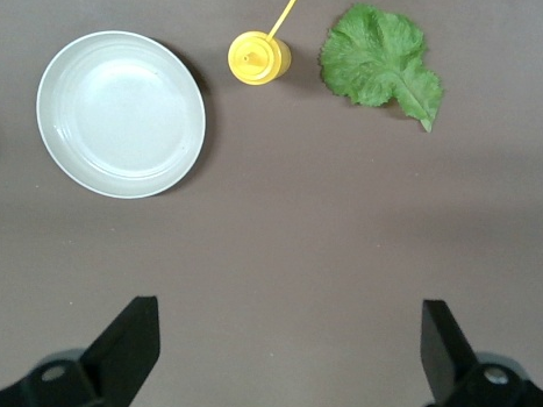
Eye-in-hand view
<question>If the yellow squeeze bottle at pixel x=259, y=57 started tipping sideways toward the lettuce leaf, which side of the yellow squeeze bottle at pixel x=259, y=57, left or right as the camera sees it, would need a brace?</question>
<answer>Right.</answer>
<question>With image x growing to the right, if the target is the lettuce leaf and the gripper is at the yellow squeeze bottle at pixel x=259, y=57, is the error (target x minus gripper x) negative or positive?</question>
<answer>Positive.</answer>
